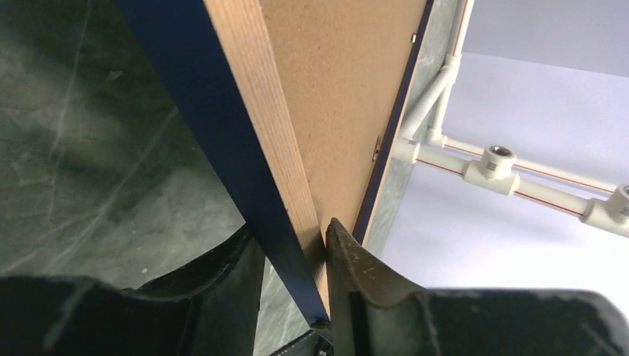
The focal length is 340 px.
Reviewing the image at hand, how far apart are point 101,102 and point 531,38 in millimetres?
930

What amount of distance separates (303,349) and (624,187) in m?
0.454

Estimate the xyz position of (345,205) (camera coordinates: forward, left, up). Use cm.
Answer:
(22.5, -2.0, -1.8)

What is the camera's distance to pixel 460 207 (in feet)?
2.812

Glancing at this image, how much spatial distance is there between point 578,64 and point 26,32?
1.026 m

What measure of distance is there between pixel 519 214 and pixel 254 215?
86.7cm

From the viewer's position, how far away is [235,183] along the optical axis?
0.100 metres

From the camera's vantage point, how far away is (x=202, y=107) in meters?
0.080

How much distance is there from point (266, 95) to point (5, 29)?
0.270 ft

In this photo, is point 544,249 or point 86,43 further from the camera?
point 544,249

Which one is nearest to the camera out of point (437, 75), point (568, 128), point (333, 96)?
point (333, 96)

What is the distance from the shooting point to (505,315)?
3.2 cm

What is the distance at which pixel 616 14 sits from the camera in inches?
25.18

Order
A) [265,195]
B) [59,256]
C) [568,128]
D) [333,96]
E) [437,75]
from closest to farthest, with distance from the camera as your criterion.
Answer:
[265,195] < [59,256] < [333,96] < [437,75] < [568,128]

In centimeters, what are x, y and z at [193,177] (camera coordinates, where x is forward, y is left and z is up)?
(18.2, 6.6, 0.0)

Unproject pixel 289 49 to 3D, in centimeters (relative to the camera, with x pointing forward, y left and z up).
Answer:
(13.5, 1.0, 5.2)

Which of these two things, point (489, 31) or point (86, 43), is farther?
point (489, 31)

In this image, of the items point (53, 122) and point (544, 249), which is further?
point (544, 249)

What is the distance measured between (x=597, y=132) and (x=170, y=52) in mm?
997

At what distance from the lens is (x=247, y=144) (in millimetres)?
85

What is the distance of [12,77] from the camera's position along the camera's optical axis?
100 millimetres

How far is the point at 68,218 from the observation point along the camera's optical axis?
0.129 meters

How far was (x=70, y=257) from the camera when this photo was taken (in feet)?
0.440
